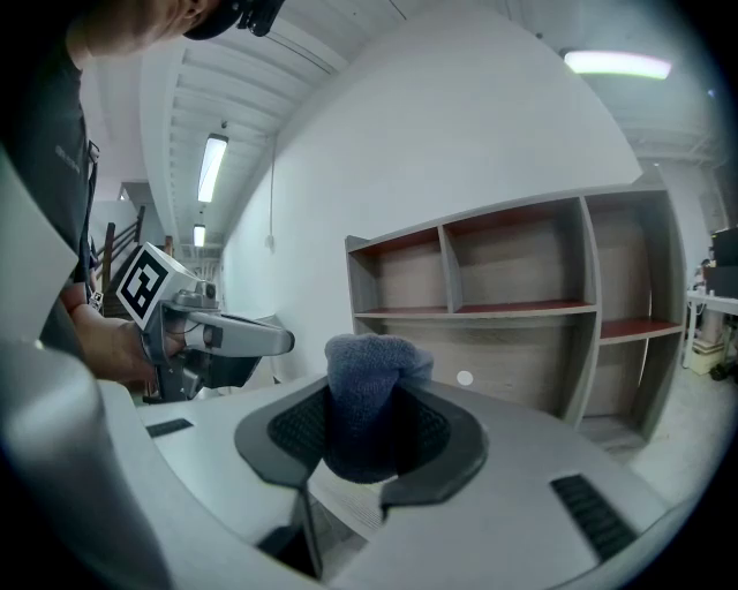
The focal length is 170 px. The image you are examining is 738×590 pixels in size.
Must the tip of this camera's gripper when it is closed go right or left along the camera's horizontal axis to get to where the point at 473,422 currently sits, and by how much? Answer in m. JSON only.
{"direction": "right", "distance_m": 0.045}

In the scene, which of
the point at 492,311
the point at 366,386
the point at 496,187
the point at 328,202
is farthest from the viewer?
the point at 328,202

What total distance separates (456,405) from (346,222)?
799mm

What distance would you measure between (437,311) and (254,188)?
7.973 feet

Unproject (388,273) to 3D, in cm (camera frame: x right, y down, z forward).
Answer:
(7.3, -6.1, 62.8)

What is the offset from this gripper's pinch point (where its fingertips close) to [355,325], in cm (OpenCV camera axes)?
(-3.4, 6.5, 46.8)

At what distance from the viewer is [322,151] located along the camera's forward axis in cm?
86.8

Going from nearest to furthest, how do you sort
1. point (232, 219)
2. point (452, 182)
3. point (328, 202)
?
point (452, 182) < point (328, 202) < point (232, 219)

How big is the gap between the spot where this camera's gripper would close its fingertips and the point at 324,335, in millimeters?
866

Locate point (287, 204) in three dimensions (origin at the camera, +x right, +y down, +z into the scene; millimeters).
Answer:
(-587, -630, 1134)

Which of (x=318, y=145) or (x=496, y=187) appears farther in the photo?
(x=318, y=145)

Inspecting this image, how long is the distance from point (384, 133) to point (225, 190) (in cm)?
282.5

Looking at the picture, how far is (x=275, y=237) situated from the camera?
4.196 feet

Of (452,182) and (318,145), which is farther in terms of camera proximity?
(318,145)

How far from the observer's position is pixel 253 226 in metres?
1.694

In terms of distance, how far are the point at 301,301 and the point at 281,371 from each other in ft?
2.618

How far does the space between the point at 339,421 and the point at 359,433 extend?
14mm

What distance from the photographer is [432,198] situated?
0.507 meters

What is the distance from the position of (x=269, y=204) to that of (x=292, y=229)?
62.2 cm

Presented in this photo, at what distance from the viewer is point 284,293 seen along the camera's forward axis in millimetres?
1200

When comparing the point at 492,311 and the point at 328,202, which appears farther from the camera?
the point at 328,202

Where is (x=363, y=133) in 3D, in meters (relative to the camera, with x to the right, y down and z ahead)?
(-0.020, -0.754, 0.666)

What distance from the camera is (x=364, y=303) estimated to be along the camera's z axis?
1.999ft

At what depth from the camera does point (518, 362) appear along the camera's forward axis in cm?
37.1

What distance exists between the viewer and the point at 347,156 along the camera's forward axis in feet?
2.426

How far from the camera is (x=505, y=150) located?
0.342m

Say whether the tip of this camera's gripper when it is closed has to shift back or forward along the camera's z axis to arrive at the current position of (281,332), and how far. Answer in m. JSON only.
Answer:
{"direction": "forward", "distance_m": 0.055}
